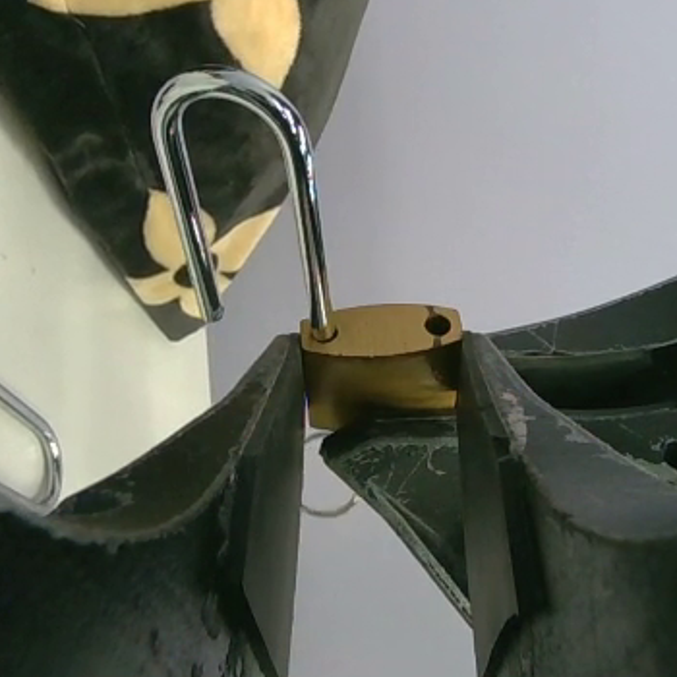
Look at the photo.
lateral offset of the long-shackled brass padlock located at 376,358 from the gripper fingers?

0.001 m left

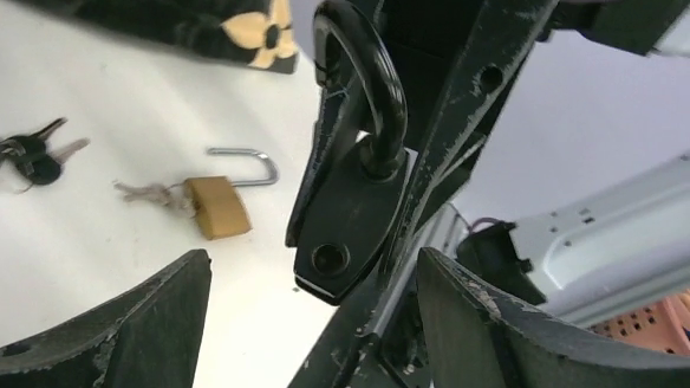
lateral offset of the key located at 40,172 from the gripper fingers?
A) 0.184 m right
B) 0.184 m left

B

